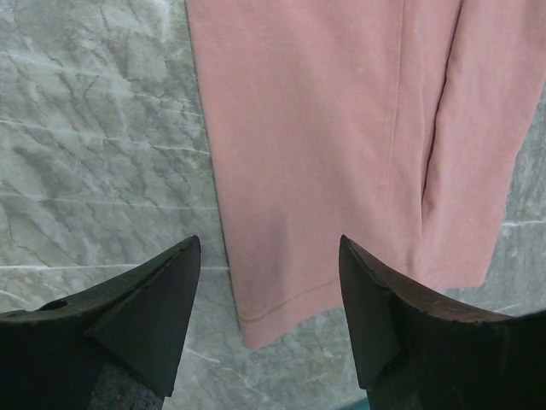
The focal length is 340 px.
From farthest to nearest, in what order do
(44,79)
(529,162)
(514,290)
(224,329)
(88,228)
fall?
(514,290) > (529,162) > (224,329) > (88,228) > (44,79)

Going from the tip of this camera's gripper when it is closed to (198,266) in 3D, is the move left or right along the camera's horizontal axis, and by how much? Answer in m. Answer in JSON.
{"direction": "left", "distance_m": 0.030}

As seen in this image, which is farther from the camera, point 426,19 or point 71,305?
point 426,19

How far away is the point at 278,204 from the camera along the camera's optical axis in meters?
0.211

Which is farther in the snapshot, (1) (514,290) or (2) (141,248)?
(1) (514,290)

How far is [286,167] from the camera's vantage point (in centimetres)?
20.2

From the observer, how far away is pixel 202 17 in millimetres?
153

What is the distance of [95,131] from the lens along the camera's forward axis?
0.161 meters

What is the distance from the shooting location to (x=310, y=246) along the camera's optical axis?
233 mm

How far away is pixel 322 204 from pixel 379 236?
0.059 metres

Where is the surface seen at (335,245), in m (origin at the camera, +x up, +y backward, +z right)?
(-0.030, -0.240, 0.040)

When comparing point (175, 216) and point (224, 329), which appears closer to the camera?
point (175, 216)

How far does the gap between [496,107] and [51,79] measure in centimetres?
27.2

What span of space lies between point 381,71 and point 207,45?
0.332 ft

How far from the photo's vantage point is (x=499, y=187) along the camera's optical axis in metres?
0.270

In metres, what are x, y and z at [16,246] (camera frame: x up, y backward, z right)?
(-0.022, -0.169, -0.134)

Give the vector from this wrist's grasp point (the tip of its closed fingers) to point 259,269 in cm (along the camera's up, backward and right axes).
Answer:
(-2.5, -7.1, -0.8)

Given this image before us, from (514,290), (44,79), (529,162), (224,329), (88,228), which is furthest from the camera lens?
(514,290)

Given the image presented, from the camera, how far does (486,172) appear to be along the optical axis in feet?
0.857

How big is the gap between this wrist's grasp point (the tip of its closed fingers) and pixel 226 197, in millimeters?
56

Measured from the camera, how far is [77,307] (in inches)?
2.86

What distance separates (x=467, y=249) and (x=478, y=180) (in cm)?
6.2

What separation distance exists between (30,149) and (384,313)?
167 mm

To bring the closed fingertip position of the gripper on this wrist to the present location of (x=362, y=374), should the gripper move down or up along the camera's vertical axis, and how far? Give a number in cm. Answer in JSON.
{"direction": "down", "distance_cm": 3.6}

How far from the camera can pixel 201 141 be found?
18.1cm

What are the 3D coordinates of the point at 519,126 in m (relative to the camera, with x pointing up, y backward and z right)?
(0.058, -0.251, 0.182)

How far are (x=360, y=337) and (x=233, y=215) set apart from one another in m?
0.113
